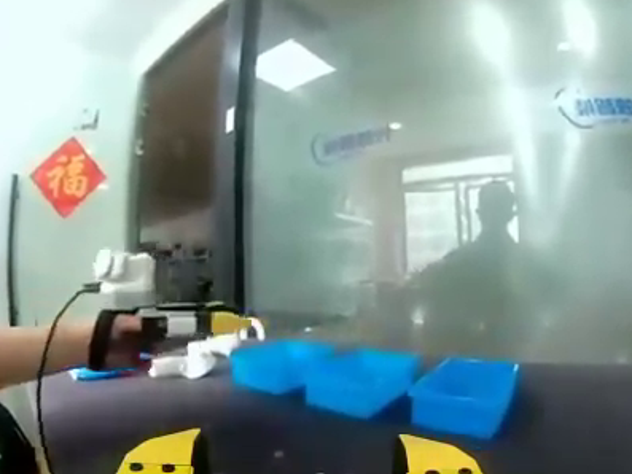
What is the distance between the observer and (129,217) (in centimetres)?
166.2

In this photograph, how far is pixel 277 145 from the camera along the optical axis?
100.8cm

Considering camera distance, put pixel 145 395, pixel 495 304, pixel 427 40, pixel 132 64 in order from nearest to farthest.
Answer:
pixel 145 395, pixel 495 304, pixel 427 40, pixel 132 64

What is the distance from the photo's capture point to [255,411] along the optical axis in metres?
0.42

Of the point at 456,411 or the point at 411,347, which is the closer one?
the point at 456,411

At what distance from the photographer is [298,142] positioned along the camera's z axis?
95.5 cm

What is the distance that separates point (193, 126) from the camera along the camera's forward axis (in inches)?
55.89

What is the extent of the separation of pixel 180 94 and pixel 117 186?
60.6 centimetres

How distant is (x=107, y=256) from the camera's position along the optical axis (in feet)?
1.09

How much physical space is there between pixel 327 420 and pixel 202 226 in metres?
1.11

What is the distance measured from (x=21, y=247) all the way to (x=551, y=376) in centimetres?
203.9

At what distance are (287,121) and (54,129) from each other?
4.521ft

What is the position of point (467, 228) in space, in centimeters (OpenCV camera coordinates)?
(31.6, -2.5, 65.9)

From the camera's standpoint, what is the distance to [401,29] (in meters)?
0.76

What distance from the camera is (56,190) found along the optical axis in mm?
1363

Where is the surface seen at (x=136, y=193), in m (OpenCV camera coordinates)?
(-0.997, -0.271, 1.694)

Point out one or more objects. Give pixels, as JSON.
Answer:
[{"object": "dark table", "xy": [608, 460]}]

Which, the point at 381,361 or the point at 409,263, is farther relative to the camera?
the point at 409,263
